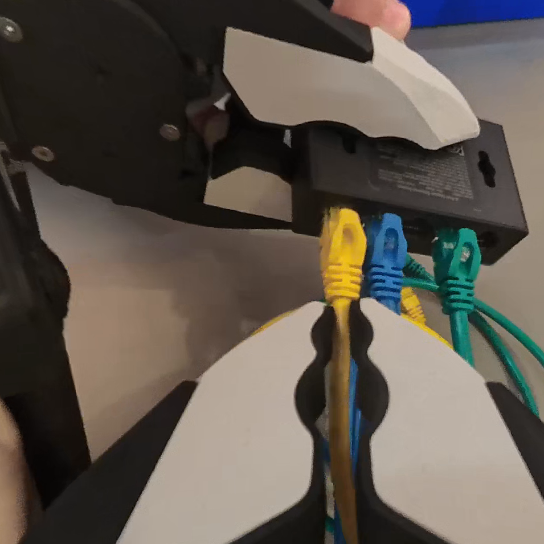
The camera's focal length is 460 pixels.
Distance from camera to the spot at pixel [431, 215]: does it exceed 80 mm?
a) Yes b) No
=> a
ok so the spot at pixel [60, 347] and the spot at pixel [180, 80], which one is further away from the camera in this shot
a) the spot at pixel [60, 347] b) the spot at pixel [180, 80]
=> b
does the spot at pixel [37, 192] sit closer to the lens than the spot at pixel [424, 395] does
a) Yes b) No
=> b
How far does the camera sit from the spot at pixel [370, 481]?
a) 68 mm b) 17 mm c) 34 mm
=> a
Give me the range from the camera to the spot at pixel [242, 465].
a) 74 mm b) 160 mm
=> a
